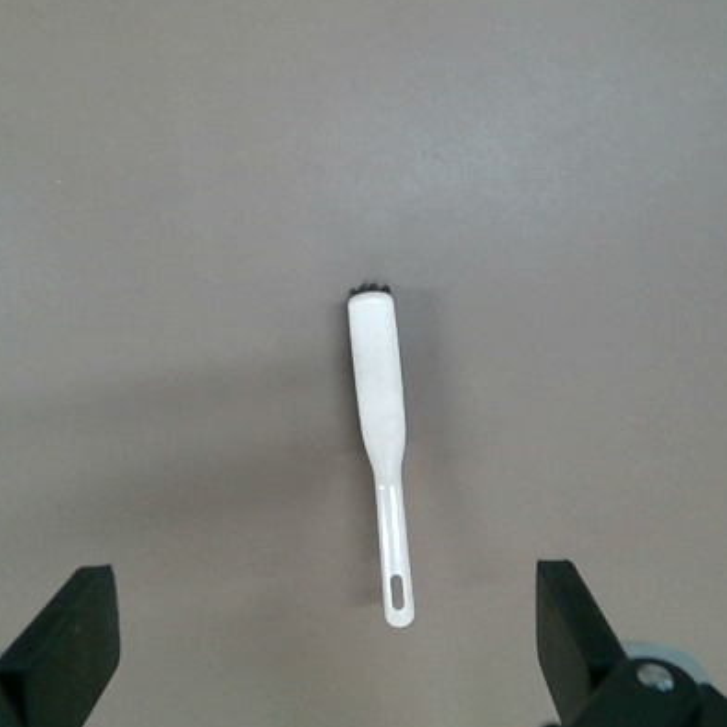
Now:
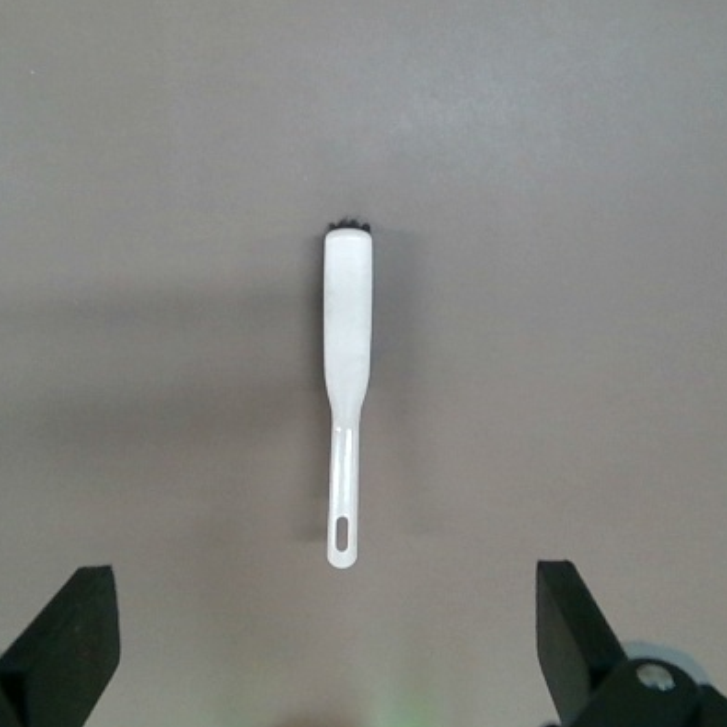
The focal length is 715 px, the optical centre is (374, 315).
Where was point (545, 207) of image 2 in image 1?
[556, 249]
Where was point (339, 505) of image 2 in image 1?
[391, 563]
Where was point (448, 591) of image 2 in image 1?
[510, 641]
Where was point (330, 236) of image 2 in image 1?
[352, 301]
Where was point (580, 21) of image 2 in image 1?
[565, 71]
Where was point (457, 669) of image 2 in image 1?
[529, 721]
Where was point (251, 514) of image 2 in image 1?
[305, 582]
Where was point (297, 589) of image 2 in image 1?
[359, 654]
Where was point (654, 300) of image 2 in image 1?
[675, 326]
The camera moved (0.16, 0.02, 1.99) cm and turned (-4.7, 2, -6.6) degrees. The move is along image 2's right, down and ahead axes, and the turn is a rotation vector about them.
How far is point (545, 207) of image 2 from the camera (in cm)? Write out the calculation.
Match in image 1: (556, 249)
Lens distortion: small
With the camera's turn undone = (556, 249) rotated by (4.7, -2, 6.6) degrees = (541, 210)
Shift in x = 541 − 545 = -4 px, too small to triangulate
Estimated depth ≈ 60.8 cm
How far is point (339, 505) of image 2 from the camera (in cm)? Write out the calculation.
Match in image 1: (391, 563)
Lens distortion: small
With the camera's turn undone = (391, 563) rotated by (4.7, -2, 6.6) degrees = (341, 498)
Shift in y = 498 − 505 = -7 px, too small to triangulate
Estimated depth ≈ 58.7 cm
